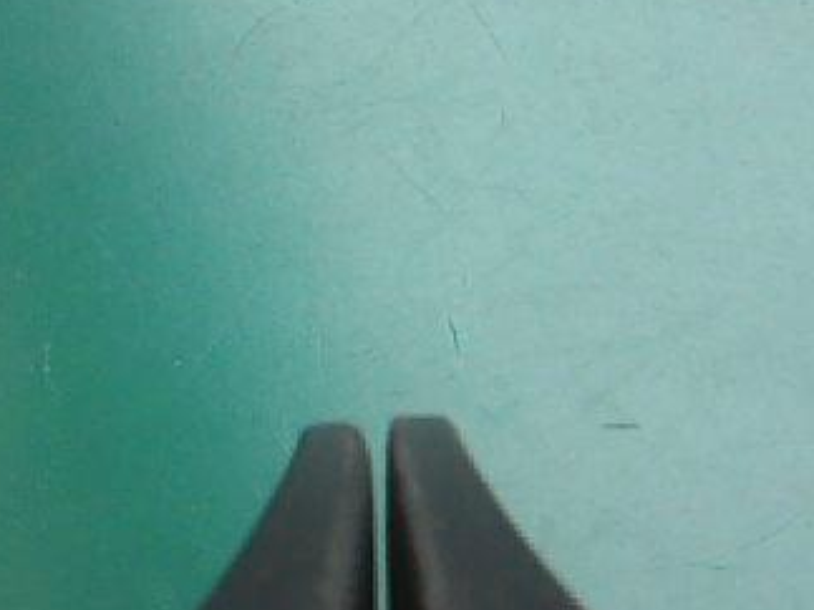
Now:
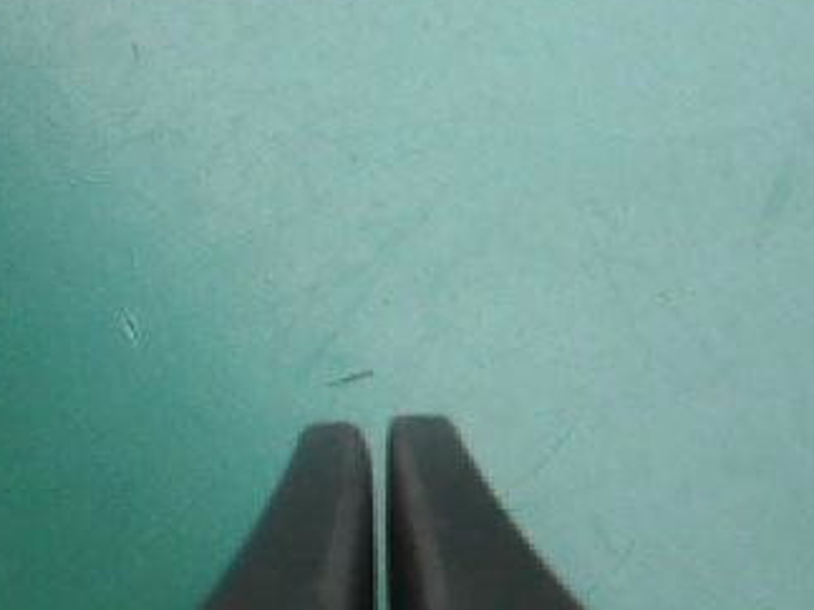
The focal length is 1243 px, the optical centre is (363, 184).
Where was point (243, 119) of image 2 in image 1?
[577, 196]
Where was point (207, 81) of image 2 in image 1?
[555, 158]
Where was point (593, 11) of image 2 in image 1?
out of view
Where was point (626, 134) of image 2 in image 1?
out of view
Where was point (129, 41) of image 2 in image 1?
[499, 109]
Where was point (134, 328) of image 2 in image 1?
[455, 334]
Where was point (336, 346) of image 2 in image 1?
[613, 396]
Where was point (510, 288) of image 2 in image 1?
[767, 393]
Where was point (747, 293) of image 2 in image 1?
out of view
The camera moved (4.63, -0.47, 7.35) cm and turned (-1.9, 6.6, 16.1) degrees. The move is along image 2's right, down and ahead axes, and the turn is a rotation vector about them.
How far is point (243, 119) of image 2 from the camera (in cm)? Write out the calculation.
Same point in image 1: (577, 196)
Lens distortion: small
Without the rotation = (577, 196) rotated by (1.9, -6.6, -16.1) degrees = (423, 116)
Shift in x = 423 − 243 = 180 px
Pixels from centre = 423 − 363 = 60 px
Depth = (focal length × move right − pixels from centre × move ahead) / shift = (1243 × 4.63 − 60 × 7.35) / 180 = (5755.09 − 441) / 180 = 5314.09 / 180 = 29.5 cm
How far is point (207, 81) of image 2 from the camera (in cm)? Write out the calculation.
Same point in image 1: (555, 158)
Lens distortion: small
Without the rotation = (555, 158) rotated by (1.9, -6.6, -16.1) degrees = (392, 86)
Shift in x = 392 − 207 = 185 px
Pixels from centre = 392 − 363 = 29 px
Depth = (focal length × move right − pixels from centre × move ahead) / shift = (1243 × 4.63 − 29 × 7.35) / 185 = (5755.09 − 213.15) / 185 = 5541.94 / 185 = 30.0 cm
